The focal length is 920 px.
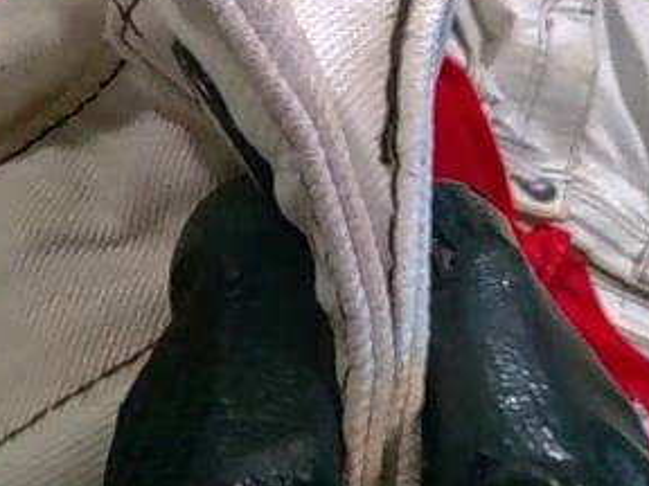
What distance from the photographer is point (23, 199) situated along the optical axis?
11.5cm

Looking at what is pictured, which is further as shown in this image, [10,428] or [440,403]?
[10,428]

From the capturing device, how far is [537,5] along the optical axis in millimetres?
583

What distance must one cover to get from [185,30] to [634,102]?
0.551m

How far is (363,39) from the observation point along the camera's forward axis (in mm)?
77

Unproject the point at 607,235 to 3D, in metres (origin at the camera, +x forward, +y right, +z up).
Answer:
(0.559, 0.167, 0.005)

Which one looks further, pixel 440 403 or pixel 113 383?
pixel 113 383

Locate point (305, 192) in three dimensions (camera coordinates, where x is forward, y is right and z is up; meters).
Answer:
(0.066, -0.001, 0.004)

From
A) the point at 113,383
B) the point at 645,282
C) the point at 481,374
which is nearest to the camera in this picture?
the point at 481,374

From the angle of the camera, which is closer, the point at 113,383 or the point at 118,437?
the point at 118,437

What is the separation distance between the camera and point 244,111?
0.071m

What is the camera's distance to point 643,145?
1.899ft

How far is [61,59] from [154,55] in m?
0.029

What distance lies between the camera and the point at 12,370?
0.108 metres

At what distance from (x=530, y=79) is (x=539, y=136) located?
35mm

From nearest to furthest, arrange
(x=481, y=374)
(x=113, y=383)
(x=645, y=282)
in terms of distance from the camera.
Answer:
(x=481, y=374) < (x=113, y=383) < (x=645, y=282)

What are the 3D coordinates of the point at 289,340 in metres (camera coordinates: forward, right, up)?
(0.062, -0.002, -0.006)

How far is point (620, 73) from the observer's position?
588mm

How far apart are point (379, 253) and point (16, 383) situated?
0.060 meters

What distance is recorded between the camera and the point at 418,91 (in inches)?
2.88

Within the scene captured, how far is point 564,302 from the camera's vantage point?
0.502 m

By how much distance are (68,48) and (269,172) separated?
0.053m
